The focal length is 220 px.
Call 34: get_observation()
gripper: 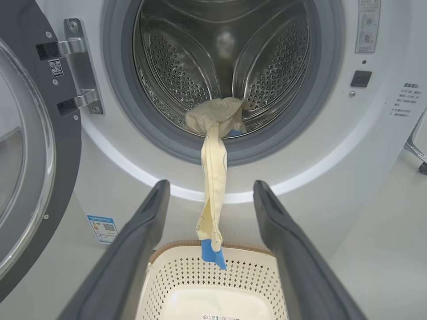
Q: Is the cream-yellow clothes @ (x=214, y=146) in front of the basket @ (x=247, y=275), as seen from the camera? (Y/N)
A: Y
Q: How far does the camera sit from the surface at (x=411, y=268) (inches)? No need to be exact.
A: 22
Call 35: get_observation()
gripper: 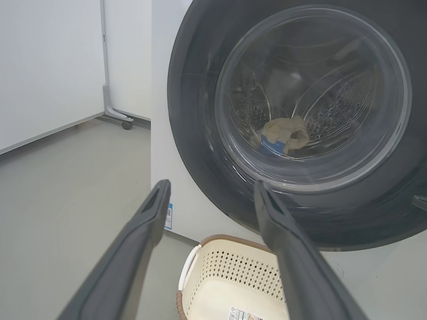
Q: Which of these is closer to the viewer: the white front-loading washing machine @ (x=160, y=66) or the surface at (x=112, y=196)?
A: white front-loading washing machine @ (x=160, y=66)
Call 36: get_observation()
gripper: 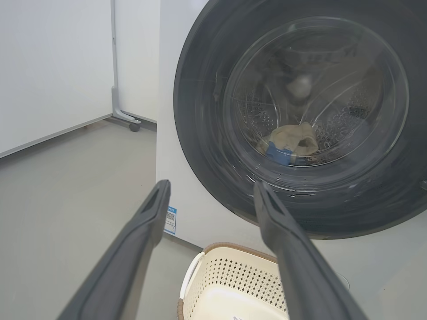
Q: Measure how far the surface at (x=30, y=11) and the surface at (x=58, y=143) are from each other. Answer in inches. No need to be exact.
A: 24
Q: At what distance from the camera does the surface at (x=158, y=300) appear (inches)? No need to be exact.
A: 21
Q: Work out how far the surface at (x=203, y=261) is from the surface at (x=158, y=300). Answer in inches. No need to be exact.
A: 7
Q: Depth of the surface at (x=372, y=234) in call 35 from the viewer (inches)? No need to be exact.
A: 14
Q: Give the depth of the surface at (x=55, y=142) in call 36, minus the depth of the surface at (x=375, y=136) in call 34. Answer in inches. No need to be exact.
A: 30
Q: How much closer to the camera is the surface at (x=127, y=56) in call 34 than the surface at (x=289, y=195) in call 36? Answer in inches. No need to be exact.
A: 5
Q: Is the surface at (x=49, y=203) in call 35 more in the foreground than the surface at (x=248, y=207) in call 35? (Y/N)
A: N
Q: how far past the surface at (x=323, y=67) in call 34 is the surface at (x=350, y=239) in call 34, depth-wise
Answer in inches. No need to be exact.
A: 14
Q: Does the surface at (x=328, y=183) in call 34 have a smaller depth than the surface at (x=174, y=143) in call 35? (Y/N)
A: Y
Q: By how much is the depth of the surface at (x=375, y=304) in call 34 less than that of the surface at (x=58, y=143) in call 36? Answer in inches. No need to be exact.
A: 23
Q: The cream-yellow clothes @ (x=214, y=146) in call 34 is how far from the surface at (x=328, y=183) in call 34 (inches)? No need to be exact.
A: 8
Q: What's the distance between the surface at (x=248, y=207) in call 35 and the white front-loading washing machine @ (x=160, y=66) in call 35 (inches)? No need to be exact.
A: 13
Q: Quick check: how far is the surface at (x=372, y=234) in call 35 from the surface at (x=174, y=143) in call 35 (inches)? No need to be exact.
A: 16
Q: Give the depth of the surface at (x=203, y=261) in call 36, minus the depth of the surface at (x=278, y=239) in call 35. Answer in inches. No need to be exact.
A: 16
